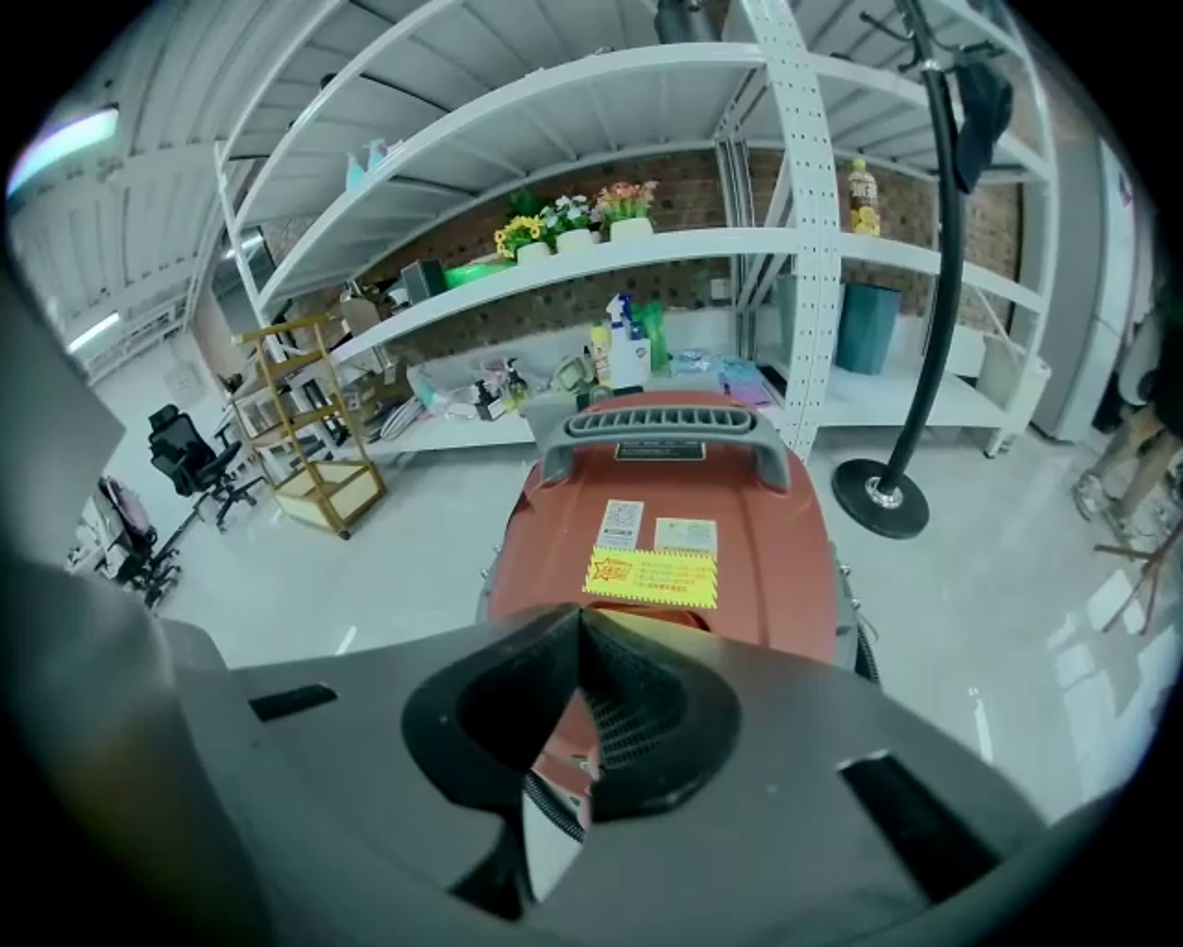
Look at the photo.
**Question:** Estimate the yellow sticker's real width, not how big it looks in the image.
Options: 1.2 cm | 2.5 cm
**Answer:** 2.5 cm

**Question:** Looking at this photo, what's the depth of the yellow sticker?
Options: 13.8 cm | 8.6 cm
**Answer:** 13.8 cm

**Question:** What's the span of the yellow sticker along its longest direction?
Options: 2.3 cm | 3.9 cm | 1.4 cm | 6.5 cm
**Answer:** 6.5 cm

